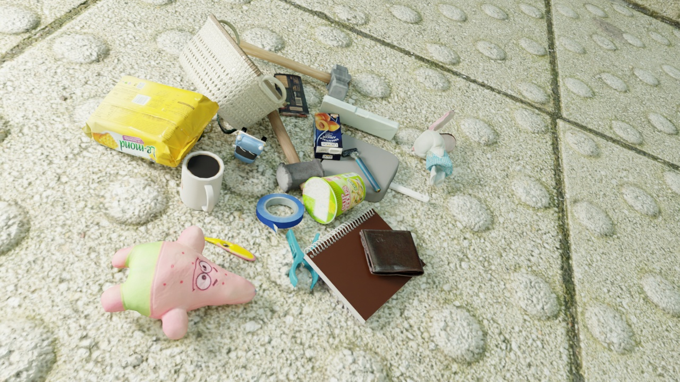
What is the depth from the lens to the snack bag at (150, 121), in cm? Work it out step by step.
Opposite edges: (99, 104), (201, 136)
Real span parallel to the image plane ~ 20.7 cm
Span in the image = sqrt((201 - 99)**2 + (136 - 104)**2) = 107 px
Focal length ~ 490 px
Depth = focal length * real span / span in the image = 490 * 20.7 / 107 = 94.8 cm
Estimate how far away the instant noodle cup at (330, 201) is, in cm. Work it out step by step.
Opposite edges: (302, 194), (365, 194)
Real span parallel to the image plane ~ 13.2 cm
Span in the image = 365 - 302 = 63 px
Depth = focal length * real span / span in the image = 490 * 13.2 / 63 = 102.7 cm
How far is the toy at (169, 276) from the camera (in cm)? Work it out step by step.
Opposite edges: (101, 303), (255, 291)
Real span parallel to the image plane ~ 25.1 cm
Span in the image = sqrt((255 - 101)**2 + (303 - 291)**2) = 154 px
Depth = focal length * real span / span in the image = 490 * 25.1 / 154 = 79.9 cm
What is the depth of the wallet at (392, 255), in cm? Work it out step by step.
Opposite edges: (367, 262), (424, 262)
Real span parallel to the image plane ~ 11.2 cm
Span in the image = 424 - 367 = 57 px
Depth = focal length * real span / span in the image = 490 * 11.2 / 57 = 96.3 cm
